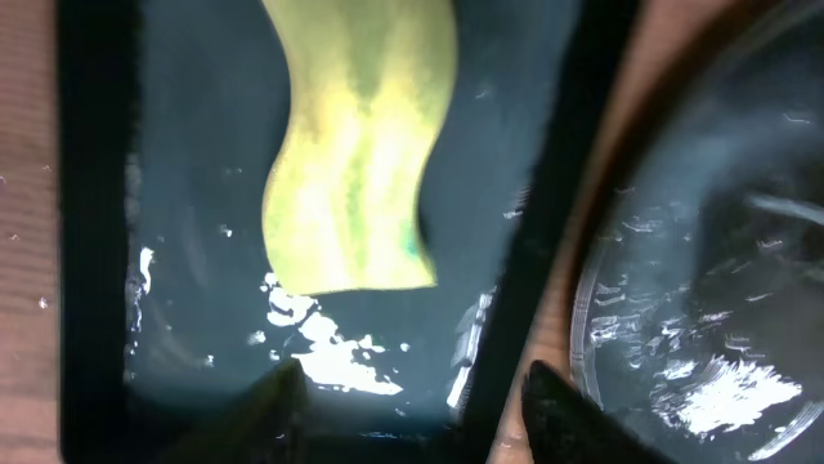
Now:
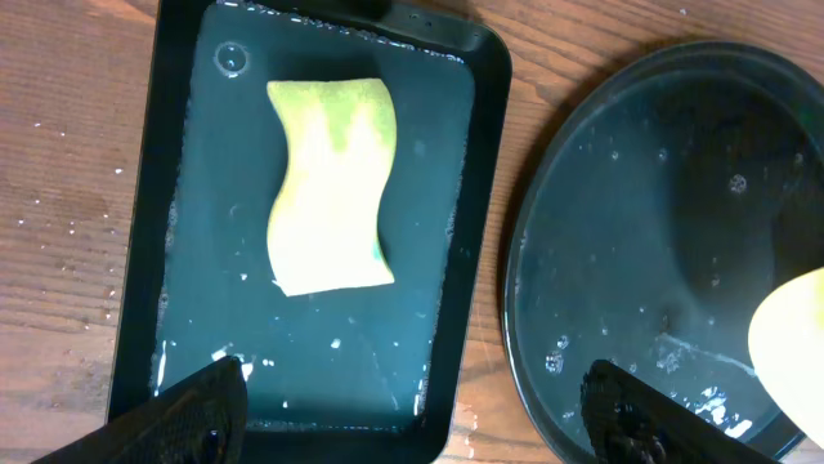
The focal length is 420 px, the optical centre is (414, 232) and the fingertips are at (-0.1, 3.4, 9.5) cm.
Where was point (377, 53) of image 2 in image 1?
out of view
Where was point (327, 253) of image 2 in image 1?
[343, 249]
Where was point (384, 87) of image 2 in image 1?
out of view
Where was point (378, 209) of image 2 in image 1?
[417, 183]
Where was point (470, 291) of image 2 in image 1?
[537, 298]
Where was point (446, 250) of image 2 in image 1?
[510, 236]
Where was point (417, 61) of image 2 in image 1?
out of view
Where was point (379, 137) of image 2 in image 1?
[427, 74]
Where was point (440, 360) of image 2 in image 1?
[490, 369]
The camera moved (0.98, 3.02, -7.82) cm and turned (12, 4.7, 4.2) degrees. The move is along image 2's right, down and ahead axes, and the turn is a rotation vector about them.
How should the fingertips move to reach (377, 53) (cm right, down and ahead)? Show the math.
Same point in image 1: out of view, so can't triangulate
Depth by eye ≈ 26.0 cm
Right of the camera = (x − centre x) × depth / focal length = (377 − 414) × 26.0 / 420 = -2.3 cm
Down from the camera = (y − centre y) × depth / focal length = (53 − 232) × 26.0 / 420 = -11.1 cm
Offset = (right, down, depth) − fingertips = (-2.3, -11.1, 26.0) − (-0.1, 3.4, 9.5) = (-2.2, -14.5, 16.5) cm
Between the fingers? no
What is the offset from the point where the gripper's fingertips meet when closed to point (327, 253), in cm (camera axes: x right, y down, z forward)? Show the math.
Same point in image 1: (343, 249)
Lens distortion: small
Corrected for the turn = (343, 249) rotated by (-12, -4.7, -4.2) degrees = (309, 347)
Shift in y = 347 − 253 = 94 px
Pixels from centre = 347 − 232 = 115 px
Depth = (focal length × move down − pixels from centre × move ahead) / shift = (420 × 3.02 − 115 × (-7.82)) / 94 = (1268.4 − (-899.3)) / 94 = 2167.7 / 94 = 23.1 cm
Right of the camera = (x − centre x) × depth / focal length = (327 − 414) × 23.1 / 420 = -4.8 cm
Down from the camera = (y − centre y) × depth / focal length = (253 − 232) × 23.1 / 420 = 1.2 cm
Offset = (right, down, depth) − fingertips = (-4.8, 1.2, 23.1) − (-0.1, 3.4, 9.5) = (-4.7, -2.2, 13.6) cm
Between the fingers? no
